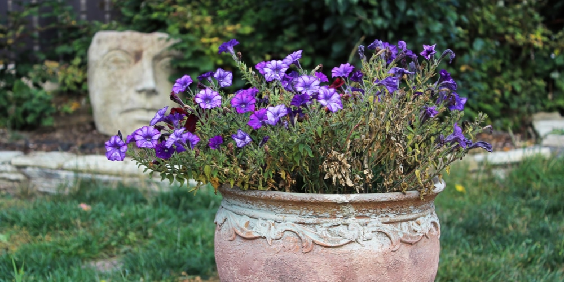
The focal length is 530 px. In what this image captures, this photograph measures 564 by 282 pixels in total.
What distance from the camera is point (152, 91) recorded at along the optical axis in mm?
4777

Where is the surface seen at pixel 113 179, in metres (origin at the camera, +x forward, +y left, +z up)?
(4.05, 1.29, -0.29)

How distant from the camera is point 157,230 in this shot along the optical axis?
311cm

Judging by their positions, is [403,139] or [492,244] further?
[492,244]

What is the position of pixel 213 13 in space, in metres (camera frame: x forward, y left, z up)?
(5.15, 0.67, 1.25)

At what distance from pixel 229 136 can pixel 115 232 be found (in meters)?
1.61

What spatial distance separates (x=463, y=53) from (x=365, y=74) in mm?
3503

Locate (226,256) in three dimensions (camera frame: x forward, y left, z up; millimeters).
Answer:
(1754, 184, -385)

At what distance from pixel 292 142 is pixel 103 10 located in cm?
518

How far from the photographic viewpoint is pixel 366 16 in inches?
162

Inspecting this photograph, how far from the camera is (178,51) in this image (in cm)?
488

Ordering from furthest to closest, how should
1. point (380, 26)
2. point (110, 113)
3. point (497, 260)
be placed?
point (110, 113), point (380, 26), point (497, 260)

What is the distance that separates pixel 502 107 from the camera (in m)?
5.18

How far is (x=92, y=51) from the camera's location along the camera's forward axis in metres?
4.79

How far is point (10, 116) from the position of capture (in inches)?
198

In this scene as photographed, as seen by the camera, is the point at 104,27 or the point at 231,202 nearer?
the point at 231,202

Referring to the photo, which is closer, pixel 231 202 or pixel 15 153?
pixel 231 202

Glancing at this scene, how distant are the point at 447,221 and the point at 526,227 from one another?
1.45 feet

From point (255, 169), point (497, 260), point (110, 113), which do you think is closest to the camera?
point (255, 169)

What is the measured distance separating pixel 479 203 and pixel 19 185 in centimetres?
344

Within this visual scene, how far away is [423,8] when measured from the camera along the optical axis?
14.0 ft

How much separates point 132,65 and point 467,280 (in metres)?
3.50

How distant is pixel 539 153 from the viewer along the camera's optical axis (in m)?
3.94
